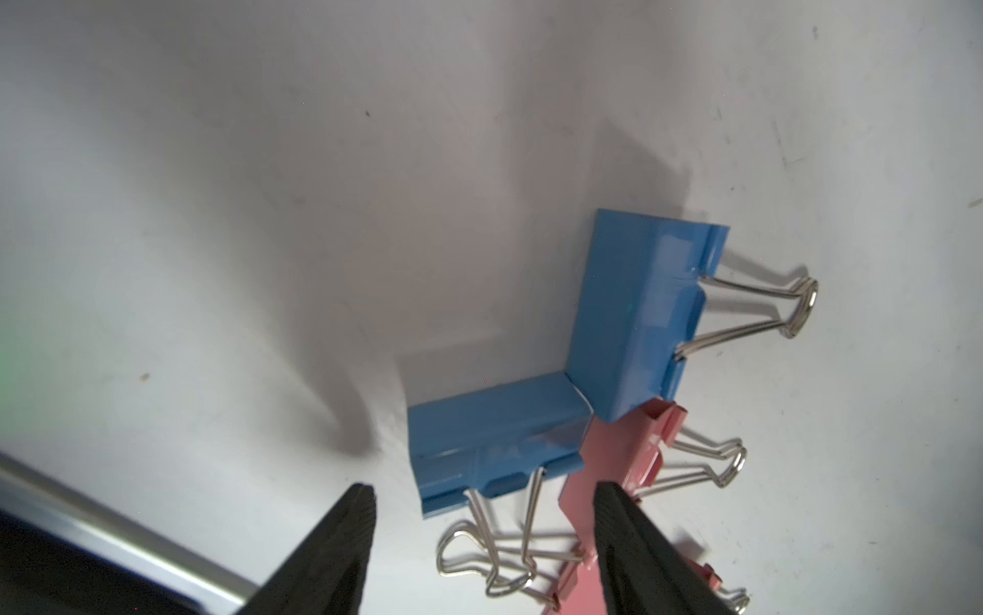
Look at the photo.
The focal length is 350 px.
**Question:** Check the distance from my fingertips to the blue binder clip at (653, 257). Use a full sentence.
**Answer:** The gap from the gripper tips to the blue binder clip at (653, 257) is around 7.3 cm.

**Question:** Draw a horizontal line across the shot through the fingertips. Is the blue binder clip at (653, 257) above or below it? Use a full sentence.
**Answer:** In the shot, the blue binder clip at (653, 257) is above the fingertips.

